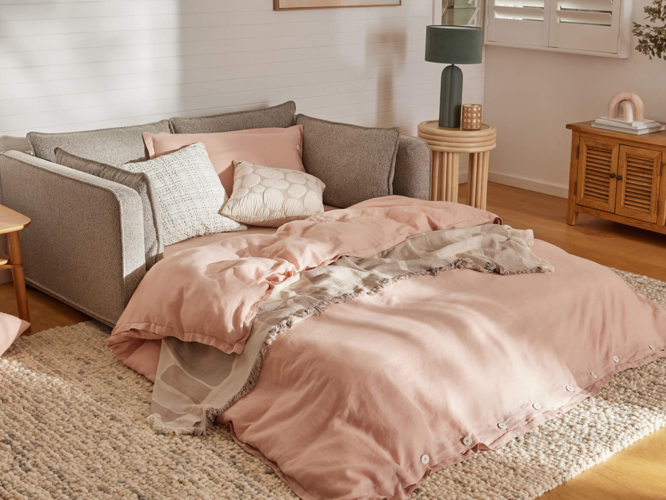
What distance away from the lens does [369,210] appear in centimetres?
360

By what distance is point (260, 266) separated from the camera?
3.01 m

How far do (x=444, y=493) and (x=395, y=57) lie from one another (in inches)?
141

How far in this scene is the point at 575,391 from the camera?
9.61 ft

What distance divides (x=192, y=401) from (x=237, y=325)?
306mm

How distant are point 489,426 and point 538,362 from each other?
34 centimetres

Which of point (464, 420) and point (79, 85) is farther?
point (79, 85)

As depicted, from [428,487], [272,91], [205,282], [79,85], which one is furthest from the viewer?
[272,91]

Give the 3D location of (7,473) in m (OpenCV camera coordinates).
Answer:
(-0.96, 0.66, 2.51)

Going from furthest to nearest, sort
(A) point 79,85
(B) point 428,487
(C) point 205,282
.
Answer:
(A) point 79,85
(C) point 205,282
(B) point 428,487

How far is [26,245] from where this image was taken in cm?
387

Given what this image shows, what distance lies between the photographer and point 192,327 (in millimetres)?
2895

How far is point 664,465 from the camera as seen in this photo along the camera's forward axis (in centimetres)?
261

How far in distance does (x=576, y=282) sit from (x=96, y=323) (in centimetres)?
196

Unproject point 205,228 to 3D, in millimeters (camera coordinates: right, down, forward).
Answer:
(-541, -90, 3663)

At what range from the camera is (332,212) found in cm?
358

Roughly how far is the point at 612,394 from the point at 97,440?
5.70ft

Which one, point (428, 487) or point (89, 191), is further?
point (89, 191)

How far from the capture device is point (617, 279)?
10.8ft

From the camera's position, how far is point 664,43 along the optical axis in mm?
4707

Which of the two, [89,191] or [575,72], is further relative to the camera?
[575,72]

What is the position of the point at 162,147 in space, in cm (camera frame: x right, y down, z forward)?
(-77, -47, 391)

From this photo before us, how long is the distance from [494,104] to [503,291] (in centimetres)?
330
